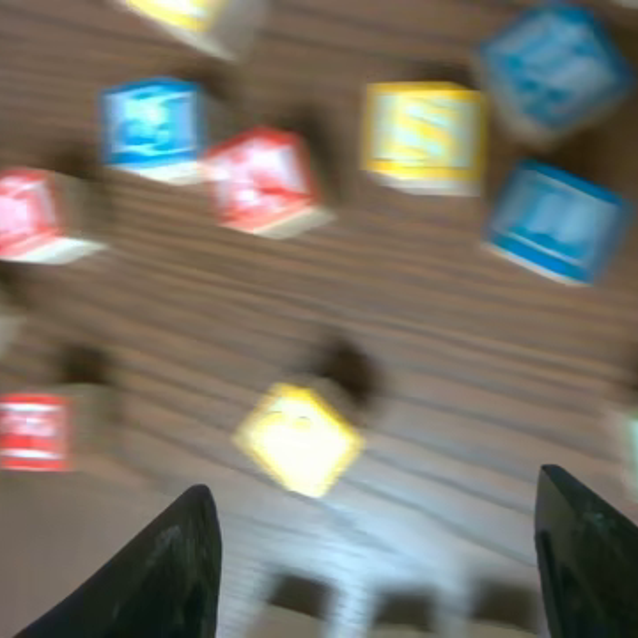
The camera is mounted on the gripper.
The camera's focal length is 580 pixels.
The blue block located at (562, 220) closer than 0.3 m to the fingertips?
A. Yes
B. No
A

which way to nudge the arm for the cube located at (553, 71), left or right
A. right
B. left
A

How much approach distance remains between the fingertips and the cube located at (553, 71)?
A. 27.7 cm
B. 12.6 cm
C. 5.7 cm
B

